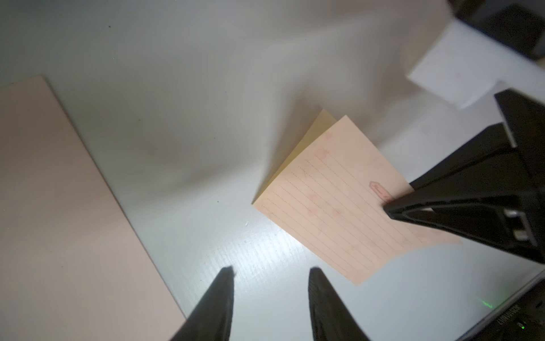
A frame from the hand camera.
Is the sheet near (333, 200) left or right of the gripper, and by how much?
Answer:
5.5 cm to the right
How far does the hand have to reach forward to get level with the sheet near (333, 200)?
Answer:
7.6 cm
Alignment to the pink envelope near (59, 207), two components please: lateral and vertical.
Answer:
15.1 cm to the left, 0.4 cm up
